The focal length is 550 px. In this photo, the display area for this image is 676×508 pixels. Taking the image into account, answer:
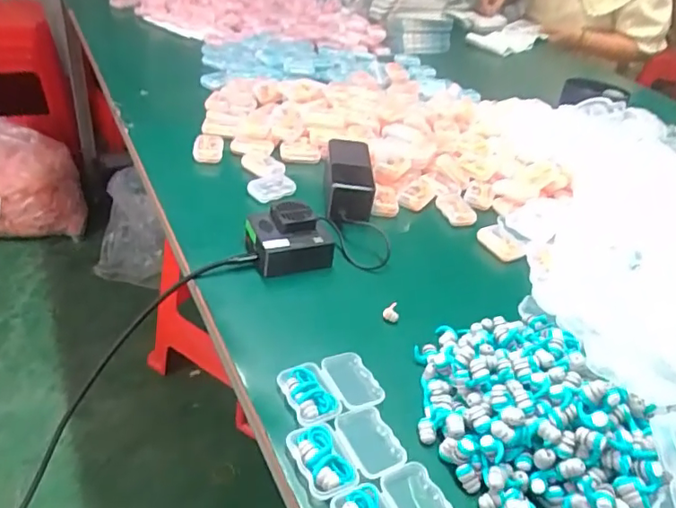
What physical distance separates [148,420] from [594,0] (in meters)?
1.495

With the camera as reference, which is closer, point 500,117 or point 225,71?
point 500,117

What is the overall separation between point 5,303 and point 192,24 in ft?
3.084

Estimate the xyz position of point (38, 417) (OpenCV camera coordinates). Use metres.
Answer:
(-0.666, 0.363, 1.225)

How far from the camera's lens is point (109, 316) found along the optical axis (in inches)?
58.95

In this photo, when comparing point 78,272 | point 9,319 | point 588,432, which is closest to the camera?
point 588,432

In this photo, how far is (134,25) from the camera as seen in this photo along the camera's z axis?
4.247 ft

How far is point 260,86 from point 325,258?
17.18 inches

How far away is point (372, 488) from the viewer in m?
0.376

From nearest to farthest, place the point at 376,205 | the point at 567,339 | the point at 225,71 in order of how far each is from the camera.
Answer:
the point at 567,339
the point at 376,205
the point at 225,71

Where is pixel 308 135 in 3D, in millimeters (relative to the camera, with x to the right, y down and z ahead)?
(-41, -166, 777)

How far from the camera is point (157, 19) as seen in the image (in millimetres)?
1217

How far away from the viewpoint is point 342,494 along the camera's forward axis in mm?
372

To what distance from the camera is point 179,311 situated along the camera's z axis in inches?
50.60

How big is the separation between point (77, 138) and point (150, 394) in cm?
122.6

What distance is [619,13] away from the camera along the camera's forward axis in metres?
1.413

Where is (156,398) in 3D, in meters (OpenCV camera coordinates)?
(-0.428, 0.339, 1.301)

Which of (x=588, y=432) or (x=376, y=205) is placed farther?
(x=376, y=205)

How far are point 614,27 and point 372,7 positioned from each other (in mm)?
708

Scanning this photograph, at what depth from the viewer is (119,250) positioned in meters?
1.679

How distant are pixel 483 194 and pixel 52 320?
4.195 ft

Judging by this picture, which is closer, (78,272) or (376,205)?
(376,205)

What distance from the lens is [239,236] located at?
0.598m
